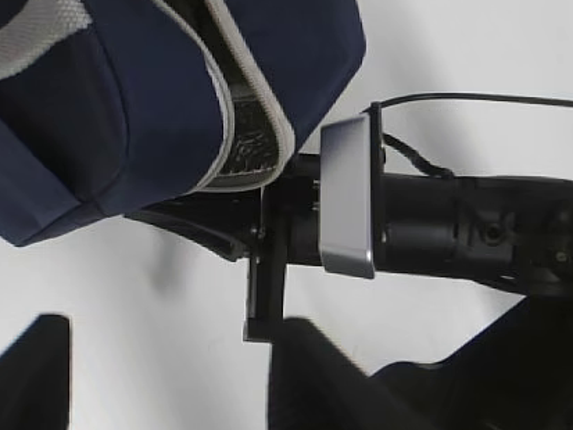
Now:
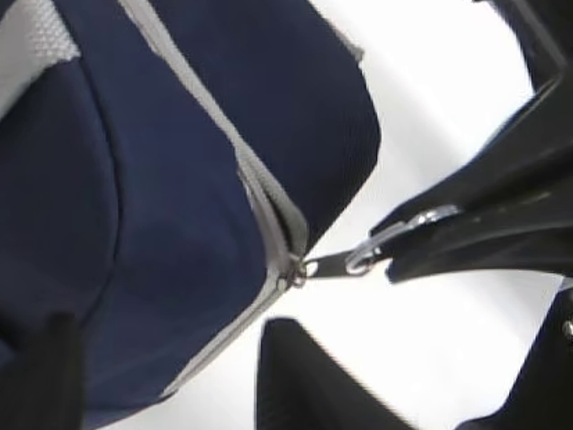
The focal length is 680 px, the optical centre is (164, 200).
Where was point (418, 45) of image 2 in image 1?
[511, 8]
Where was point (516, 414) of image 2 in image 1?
[451, 372]
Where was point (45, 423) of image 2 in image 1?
on the gripper
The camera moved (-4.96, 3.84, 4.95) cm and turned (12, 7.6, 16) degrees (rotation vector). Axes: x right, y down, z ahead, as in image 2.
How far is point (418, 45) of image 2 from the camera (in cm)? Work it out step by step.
In image 1: (511, 8)
Lens distortion: small
Corrected for the turn = (511, 8) rotated by (-12, -7.6, -16) degrees = (352, 92)
Parallax in x = 352 - 418 = -66 px
Pixels from centre = 352 - 164 = 188 px
Depth = (focal length · move right - pixels from centre · move ahead) / parallax = (680 · (-4.96) - 188 · 4.95) / (-66) = (-3372.8 - 930.6) / (-66) = -4303.4 / (-66) = 65.2 cm
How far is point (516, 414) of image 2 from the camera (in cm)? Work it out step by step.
In image 1: (451, 372)
Lens distortion: small
Corrected for the turn = (451, 372) rotated by (-12, -7.6, -16) degrees = (421, 441)
Parallax in x = 421 - 516 = -95 px
Pixels from centre = 421 - 164 = 257 px
Depth = (focal length · move right - pixels from centre · move ahead) / parallax = (680 · (-4.96) - 257 · 4.95) / (-95) = (-3372.8 - 1272.15) / (-95) = -4644.95 / (-95) = 48.9 cm
